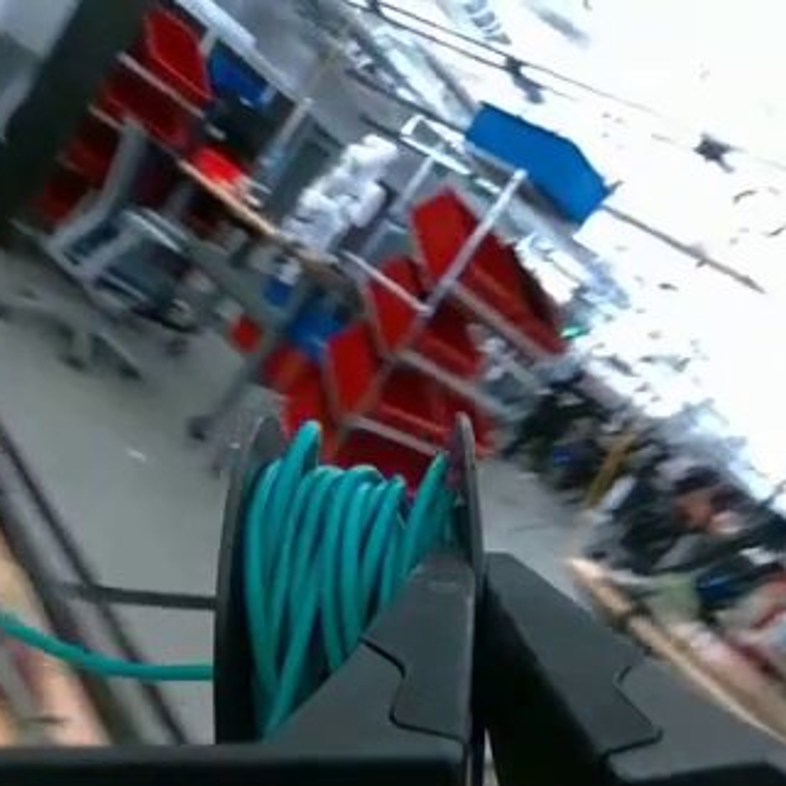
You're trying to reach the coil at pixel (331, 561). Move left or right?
Left, judging by the image.
